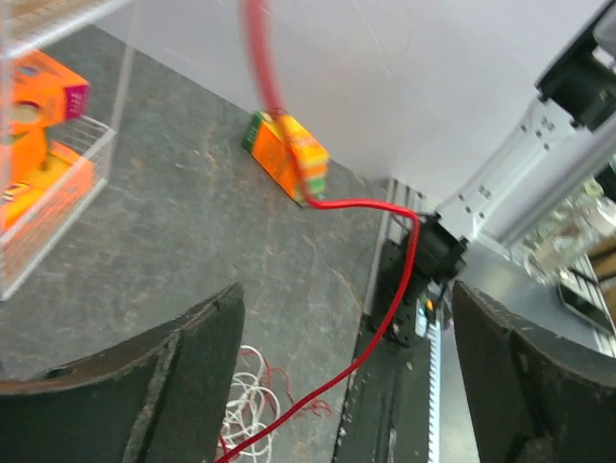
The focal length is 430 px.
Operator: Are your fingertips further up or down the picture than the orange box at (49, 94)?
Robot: Down
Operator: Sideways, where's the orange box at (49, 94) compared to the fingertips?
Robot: Left by 27.8 cm
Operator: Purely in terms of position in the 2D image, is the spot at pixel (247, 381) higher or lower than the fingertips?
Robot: Lower
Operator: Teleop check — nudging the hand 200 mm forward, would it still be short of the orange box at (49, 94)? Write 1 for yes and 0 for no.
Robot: 1
